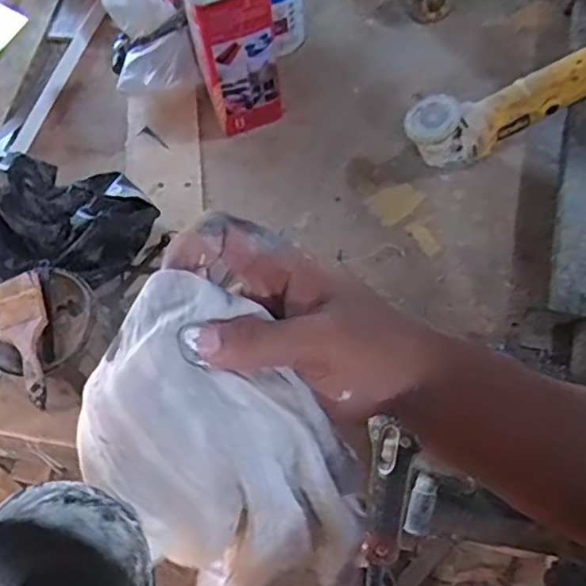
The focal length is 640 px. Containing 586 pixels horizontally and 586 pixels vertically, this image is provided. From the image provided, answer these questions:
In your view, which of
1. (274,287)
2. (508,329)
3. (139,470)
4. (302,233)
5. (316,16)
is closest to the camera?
(139,470)

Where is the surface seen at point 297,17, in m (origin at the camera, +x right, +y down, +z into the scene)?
(0.003, -0.441, 1.084)

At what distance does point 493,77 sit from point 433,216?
0.312m

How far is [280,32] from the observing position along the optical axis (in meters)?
1.086

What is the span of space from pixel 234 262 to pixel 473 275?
64.7cm

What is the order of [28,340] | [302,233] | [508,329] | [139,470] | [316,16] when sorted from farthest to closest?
[316,16] > [302,233] > [508,329] > [28,340] > [139,470]

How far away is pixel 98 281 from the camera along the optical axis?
90.2 centimetres

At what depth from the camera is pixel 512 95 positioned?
940mm

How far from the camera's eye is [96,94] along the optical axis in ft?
3.613

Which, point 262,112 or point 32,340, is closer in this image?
point 32,340

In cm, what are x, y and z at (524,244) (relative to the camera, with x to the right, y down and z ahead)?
(31.3, -6.2, 90.9)

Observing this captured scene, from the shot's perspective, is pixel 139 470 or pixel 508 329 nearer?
pixel 139 470

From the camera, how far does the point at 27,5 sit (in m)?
1.190

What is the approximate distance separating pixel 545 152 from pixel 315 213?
1.141 feet

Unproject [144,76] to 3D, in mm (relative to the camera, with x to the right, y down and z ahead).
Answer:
(-251, -359, 1090)

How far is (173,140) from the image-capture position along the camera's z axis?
42.32 inches

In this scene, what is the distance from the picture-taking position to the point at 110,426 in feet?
0.904

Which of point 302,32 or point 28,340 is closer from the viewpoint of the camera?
point 28,340

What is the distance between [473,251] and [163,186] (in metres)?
0.479

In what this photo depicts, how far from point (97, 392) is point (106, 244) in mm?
666

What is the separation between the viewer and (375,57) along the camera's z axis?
119.9 cm

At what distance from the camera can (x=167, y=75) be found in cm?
109.8
